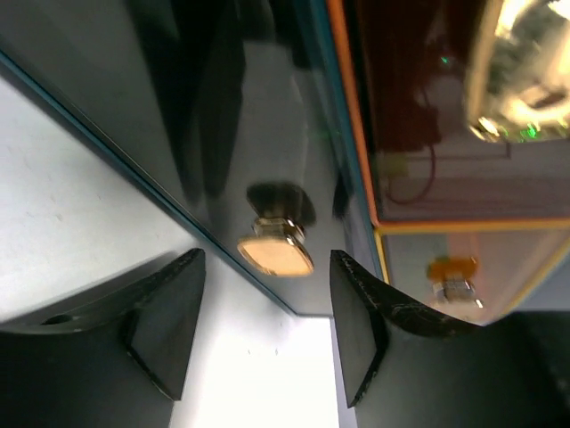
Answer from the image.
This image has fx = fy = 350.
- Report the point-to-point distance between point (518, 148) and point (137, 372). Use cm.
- 11.0 centimetres.
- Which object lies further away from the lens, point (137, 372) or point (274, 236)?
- Point (274, 236).
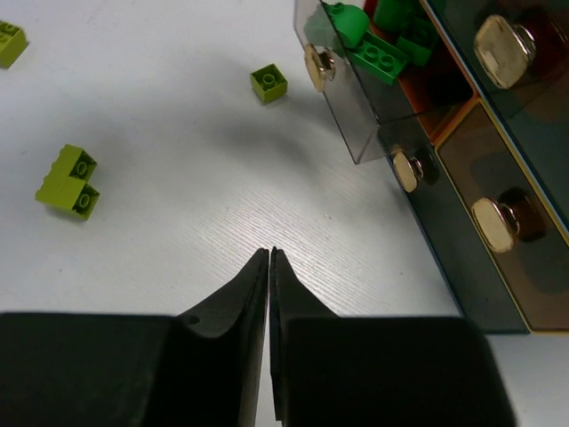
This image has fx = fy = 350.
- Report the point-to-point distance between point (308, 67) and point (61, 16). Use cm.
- 36.4 centimetres.
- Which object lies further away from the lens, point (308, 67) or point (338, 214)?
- Point (338, 214).
